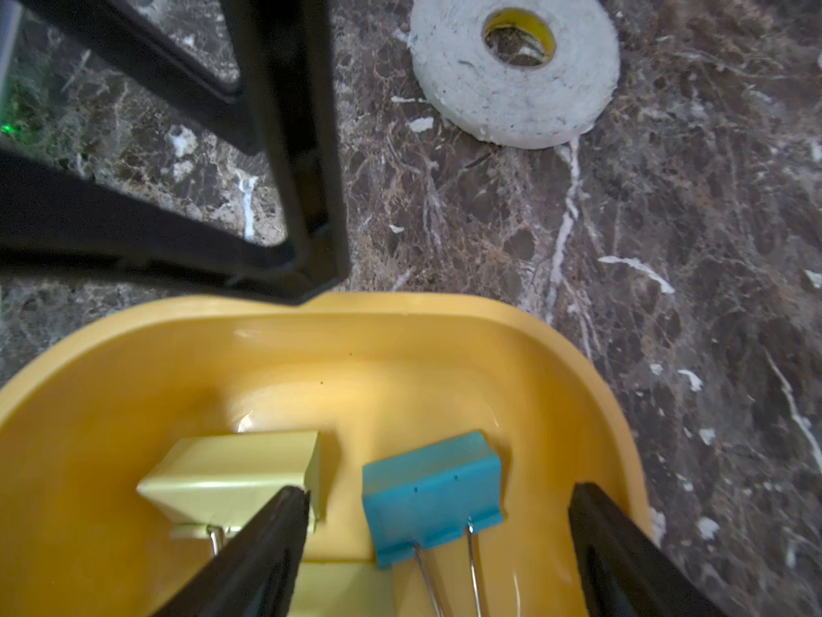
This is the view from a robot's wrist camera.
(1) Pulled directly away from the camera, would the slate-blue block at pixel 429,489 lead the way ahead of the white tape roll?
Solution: No
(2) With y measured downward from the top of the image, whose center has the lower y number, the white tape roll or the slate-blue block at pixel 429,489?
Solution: The white tape roll
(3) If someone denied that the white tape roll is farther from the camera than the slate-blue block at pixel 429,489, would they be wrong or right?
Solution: Wrong
